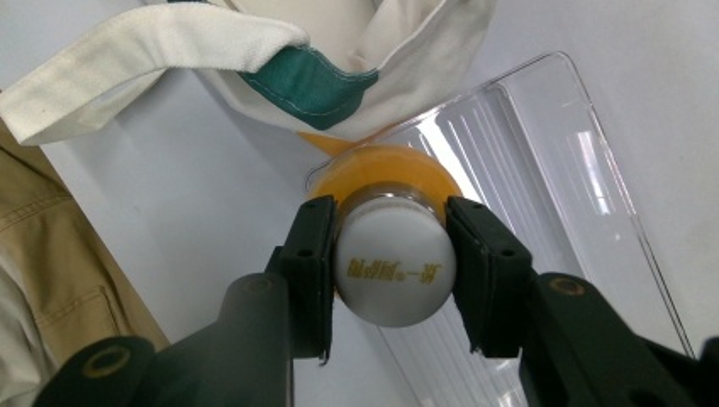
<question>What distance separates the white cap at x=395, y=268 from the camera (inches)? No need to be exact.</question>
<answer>3 in</answer>
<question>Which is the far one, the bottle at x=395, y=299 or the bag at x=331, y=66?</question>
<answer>The bag</answer>
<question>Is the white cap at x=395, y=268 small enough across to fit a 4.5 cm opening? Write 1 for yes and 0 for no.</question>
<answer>1</answer>
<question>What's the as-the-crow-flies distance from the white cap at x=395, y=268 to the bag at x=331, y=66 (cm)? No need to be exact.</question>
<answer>9 cm</answer>
